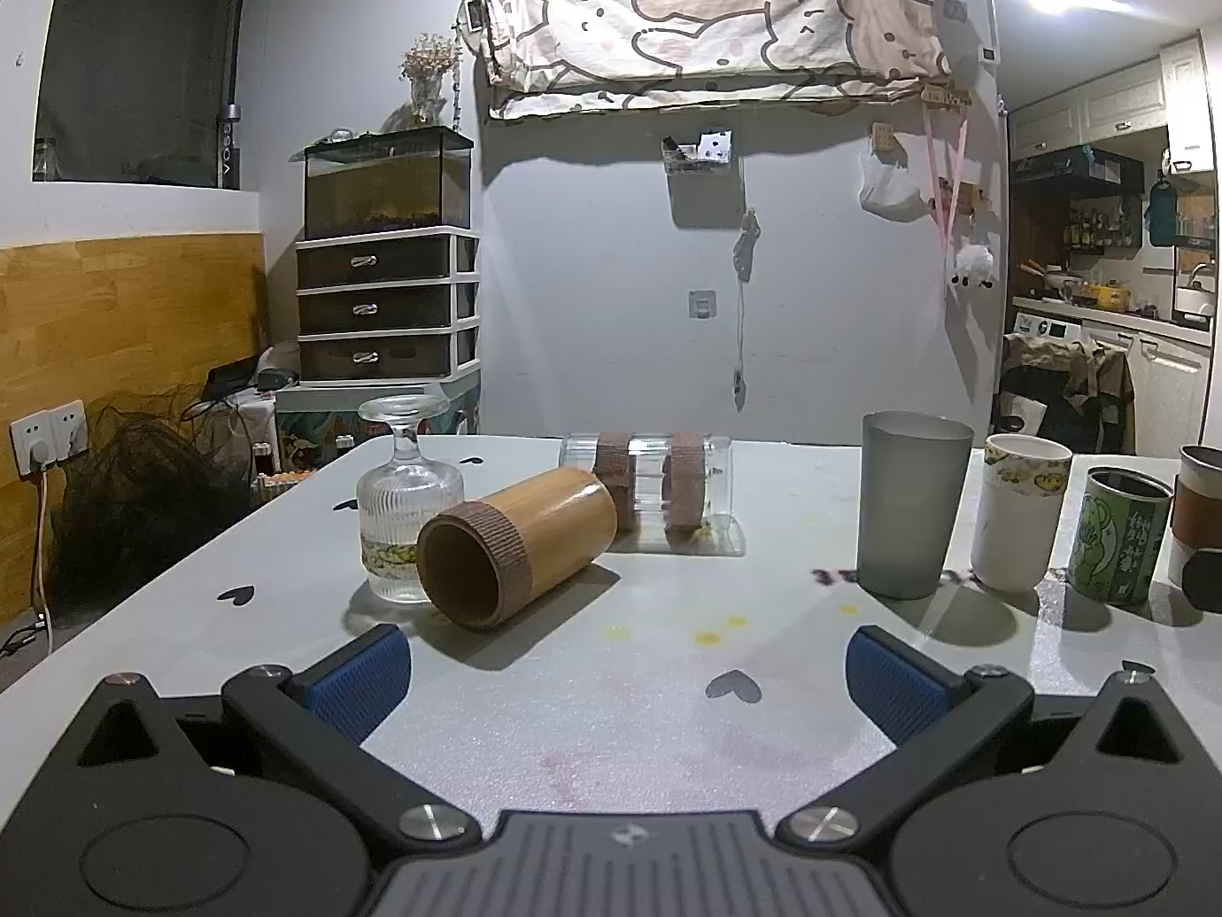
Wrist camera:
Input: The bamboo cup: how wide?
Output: 6.5 cm
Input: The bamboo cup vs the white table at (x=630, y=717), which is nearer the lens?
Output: The white table
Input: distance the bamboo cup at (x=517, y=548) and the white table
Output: 11.3 cm
